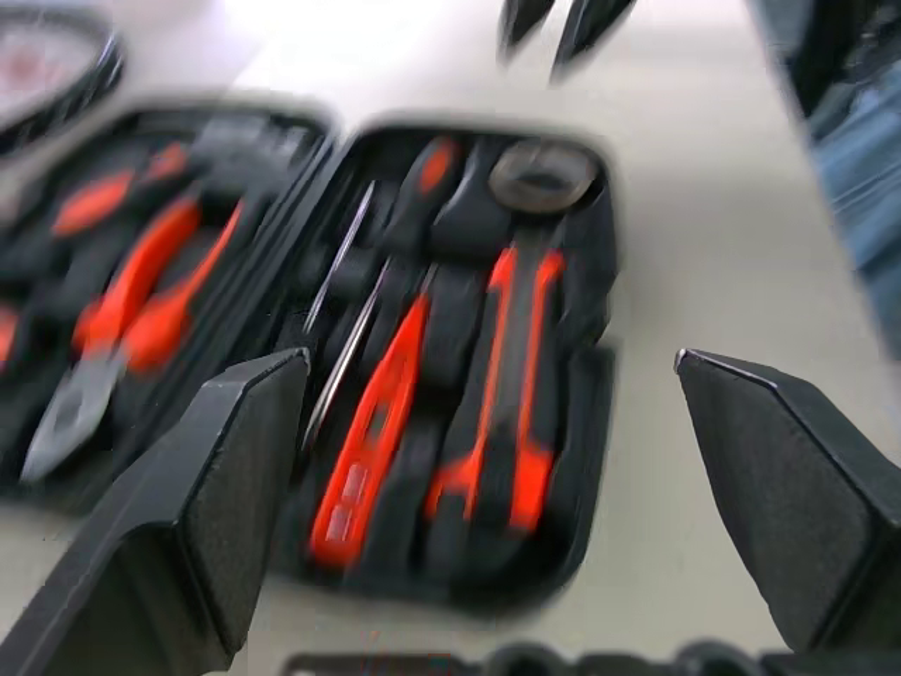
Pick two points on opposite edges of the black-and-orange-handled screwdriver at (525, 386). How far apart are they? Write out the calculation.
Actual span: about 3.2 cm
Opposite edges: (470, 371), (558, 396)
Span in the image = sqrt((558 - 470)^2 + (396 - 371)^2) = 91 px
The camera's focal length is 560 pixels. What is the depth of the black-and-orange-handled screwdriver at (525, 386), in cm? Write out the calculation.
Depth = focal length * actual span / span in the image = 560 * 3.2 / 91 = 19.7 cm
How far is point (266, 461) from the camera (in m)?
0.081
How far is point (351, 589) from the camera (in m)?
0.154
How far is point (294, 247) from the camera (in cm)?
24.0
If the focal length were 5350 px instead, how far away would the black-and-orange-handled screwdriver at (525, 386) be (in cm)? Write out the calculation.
Depth = focal length * actual span / span in the image = 5350 * 3.2 / 91 = 188.1 cm
